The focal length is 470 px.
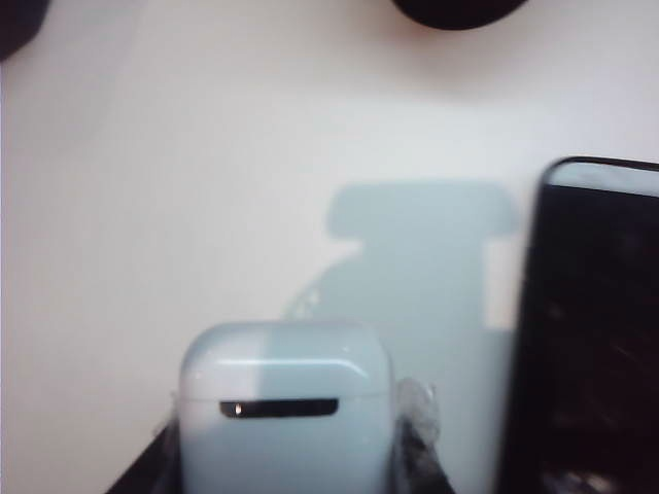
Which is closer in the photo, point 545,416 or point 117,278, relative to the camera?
point 545,416

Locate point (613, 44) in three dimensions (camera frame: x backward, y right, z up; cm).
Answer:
(-21.2, 12.5, 9.1)

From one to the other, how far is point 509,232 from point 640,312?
0.189 ft

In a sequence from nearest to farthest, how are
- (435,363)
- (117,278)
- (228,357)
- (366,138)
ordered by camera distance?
1. (228,357)
2. (435,363)
3. (366,138)
4. (117,278)

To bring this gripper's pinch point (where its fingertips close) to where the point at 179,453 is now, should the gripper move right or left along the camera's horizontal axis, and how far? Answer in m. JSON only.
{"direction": "left", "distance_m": 0.019}

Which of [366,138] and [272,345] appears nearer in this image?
[272,345]

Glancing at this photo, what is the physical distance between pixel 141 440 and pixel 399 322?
0.143m

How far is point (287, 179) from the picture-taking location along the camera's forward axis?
245 millimetres

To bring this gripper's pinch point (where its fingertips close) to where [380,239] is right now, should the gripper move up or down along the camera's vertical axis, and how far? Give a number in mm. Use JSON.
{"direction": "up", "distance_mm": 40}

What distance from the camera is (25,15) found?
0.310 meters

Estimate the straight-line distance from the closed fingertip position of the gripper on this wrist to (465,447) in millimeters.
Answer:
124

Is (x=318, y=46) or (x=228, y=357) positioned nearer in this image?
(x=228, y=357)

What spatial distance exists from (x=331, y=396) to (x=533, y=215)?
15.5cm

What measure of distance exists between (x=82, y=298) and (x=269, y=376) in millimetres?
224

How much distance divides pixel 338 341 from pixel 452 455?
0.437ft

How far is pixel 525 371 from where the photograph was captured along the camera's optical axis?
183 millimetres

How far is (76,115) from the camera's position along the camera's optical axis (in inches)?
11.73

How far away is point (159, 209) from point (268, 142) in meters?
0.073

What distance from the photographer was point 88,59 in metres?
0.306

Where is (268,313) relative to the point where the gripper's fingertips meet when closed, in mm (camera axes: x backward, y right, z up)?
(-136, -24, 4)

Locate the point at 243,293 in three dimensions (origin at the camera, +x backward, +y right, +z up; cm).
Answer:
(-23.8, -4.7, -2.5)

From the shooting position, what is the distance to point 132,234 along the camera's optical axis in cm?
26.6

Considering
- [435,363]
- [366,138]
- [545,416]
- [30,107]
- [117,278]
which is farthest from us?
[30,107]

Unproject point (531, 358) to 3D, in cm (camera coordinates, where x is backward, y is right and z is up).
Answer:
(-18.4, 7.7, -4.4)

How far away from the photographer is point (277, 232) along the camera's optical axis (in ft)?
0.786

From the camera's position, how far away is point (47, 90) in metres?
0.311

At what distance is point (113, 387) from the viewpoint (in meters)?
0.248
